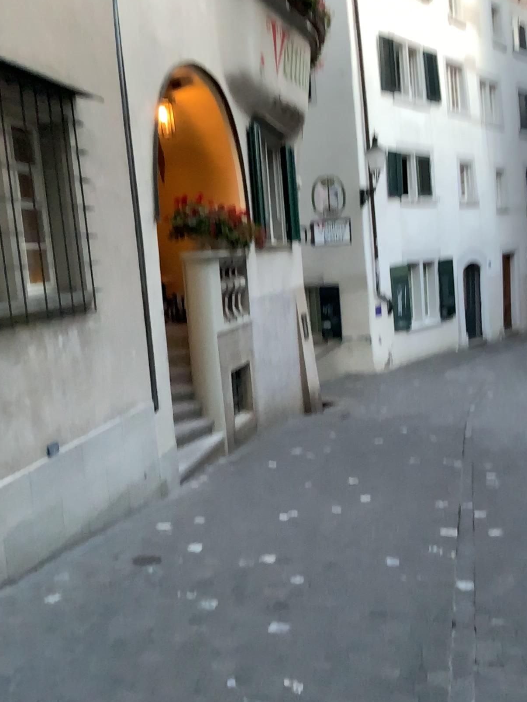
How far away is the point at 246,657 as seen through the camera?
3.05 metres

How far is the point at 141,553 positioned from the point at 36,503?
29.3 inches

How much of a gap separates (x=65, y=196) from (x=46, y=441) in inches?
65.3

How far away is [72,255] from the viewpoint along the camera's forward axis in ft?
15.6

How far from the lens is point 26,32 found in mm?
4265

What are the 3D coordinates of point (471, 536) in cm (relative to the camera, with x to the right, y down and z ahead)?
(135, 121, 460)

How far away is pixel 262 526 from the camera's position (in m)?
4.94

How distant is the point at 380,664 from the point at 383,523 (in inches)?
78.2

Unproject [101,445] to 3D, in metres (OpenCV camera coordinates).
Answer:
(-1.16, 0.67, 5.00)

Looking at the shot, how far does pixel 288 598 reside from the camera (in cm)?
372

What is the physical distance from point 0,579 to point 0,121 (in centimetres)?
256

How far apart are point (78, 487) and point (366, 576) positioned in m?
1.97

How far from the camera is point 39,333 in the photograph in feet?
14.1

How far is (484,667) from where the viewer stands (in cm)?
293

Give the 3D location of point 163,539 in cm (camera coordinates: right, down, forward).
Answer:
(-67, 127, 471)

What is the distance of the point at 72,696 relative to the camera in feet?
8.89

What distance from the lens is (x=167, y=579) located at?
402 cm
